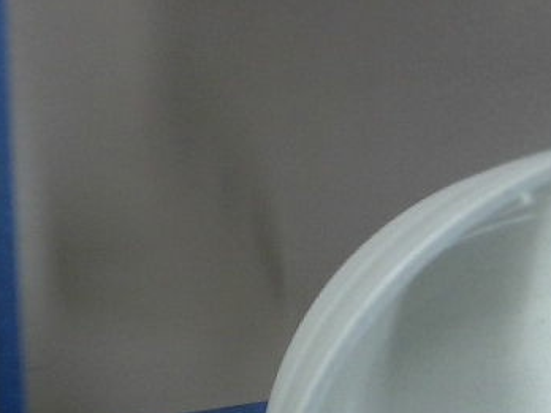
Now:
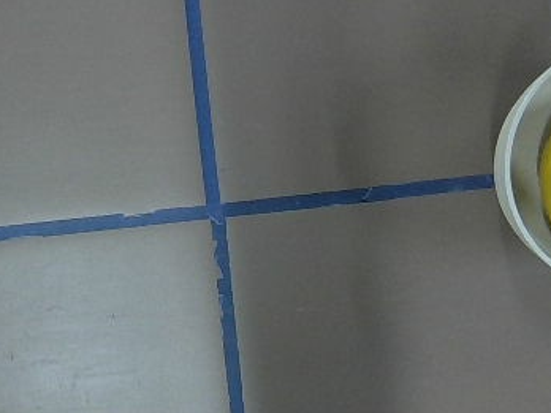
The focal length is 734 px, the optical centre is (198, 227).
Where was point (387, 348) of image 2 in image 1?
out of view
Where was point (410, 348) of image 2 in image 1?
out of view
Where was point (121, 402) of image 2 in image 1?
out of view
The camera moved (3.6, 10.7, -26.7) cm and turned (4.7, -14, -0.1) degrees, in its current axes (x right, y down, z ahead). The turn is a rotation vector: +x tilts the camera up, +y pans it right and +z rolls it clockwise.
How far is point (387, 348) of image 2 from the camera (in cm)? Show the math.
Same point in image 1: out of view, so can't triangulate
Estimated depth ≈ 50.9 cm
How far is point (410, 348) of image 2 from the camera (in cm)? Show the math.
Same point in image 1: out of view, so can't triangulate
Estimated depth ≈ 50.9 cm
